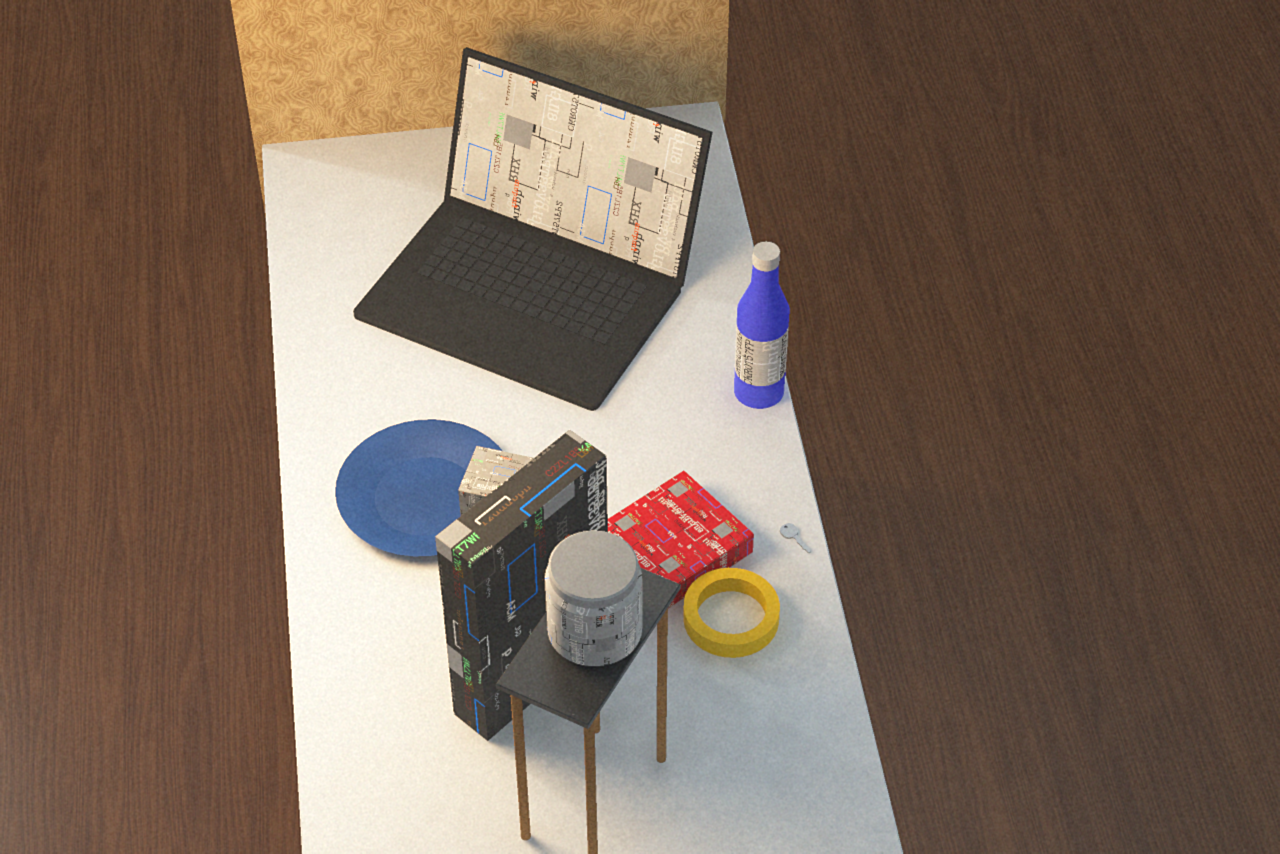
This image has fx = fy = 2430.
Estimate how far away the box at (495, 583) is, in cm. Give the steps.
Physical size ≈ 29.1 cm
Opposite edges: (449, 674), (573, 432)
Apparent size = sqrt((573 - 449)^2 + (674 - 432)^2) = 272 px
Depth = focal length * physical size / apparent size = 2430 * 29.1 / 272 = 260.0 cm
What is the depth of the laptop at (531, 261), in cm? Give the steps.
Physical size ≈ 36.3 cm
Opposite edges: (489, 371), (598, 92)
Apparent size = sqrt((598 - 489)^2 + (371 - 92)^2) = 300 px
Depth = focal length * physical size / apparent size = 2430 * 36.3 / 300 = 294.0 cm
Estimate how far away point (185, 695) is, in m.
3.52
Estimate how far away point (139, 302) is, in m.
4.04
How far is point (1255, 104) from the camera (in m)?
4.37
